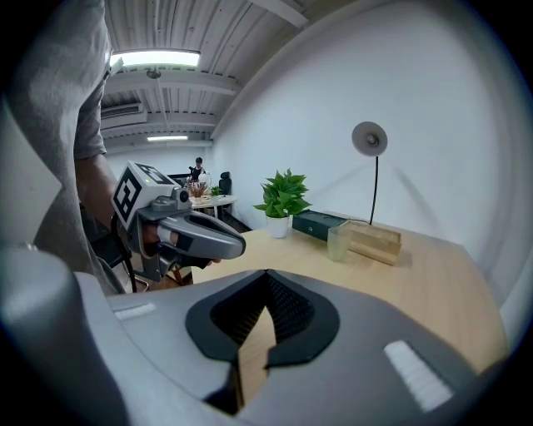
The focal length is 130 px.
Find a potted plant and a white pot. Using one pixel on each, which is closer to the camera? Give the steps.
Potted plant: pixel (284, 200), depth ≈ 43.4 cm
White pot: pixel (278, 226), depth ≈ 51.6 cm
Comparison: 43.4 < 51.6
Closer to the camera: potted plant
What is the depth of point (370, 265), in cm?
31.7
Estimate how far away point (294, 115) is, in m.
1.04
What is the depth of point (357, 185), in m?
0.73
